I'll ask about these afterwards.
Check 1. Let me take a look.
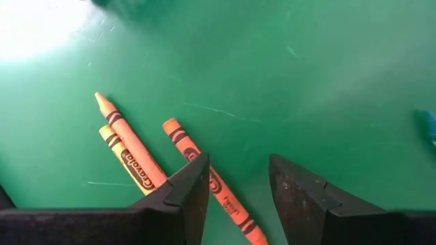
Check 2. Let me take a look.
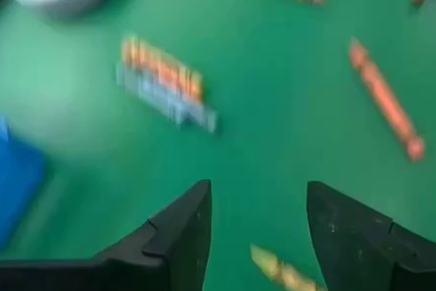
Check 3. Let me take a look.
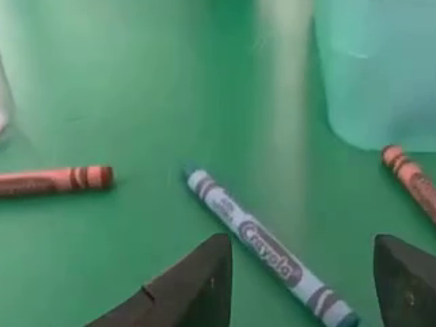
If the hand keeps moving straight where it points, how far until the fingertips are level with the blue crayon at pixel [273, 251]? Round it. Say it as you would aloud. one inch
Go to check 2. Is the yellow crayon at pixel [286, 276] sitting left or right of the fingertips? right
